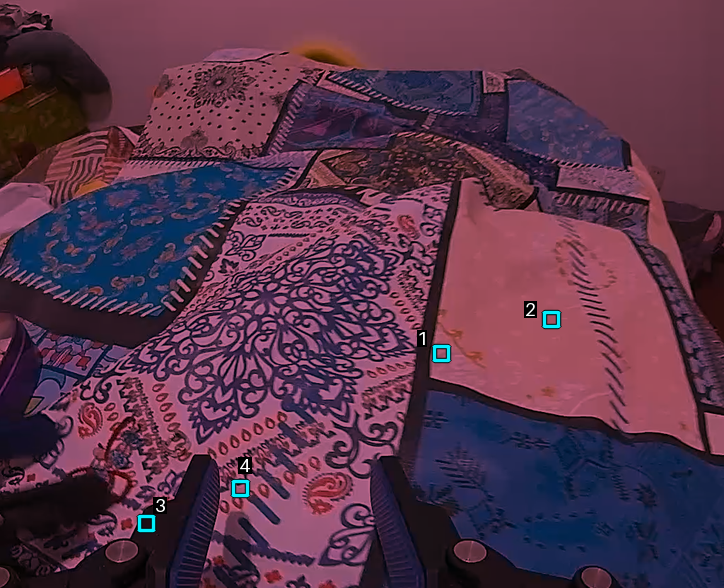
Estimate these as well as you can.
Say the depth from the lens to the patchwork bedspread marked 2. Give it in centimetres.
23.4
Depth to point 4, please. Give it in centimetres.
13.8
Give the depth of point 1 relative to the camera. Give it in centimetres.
20.5
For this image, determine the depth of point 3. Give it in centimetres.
7.5
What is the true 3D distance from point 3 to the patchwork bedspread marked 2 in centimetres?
22.5
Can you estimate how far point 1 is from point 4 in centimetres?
11.2
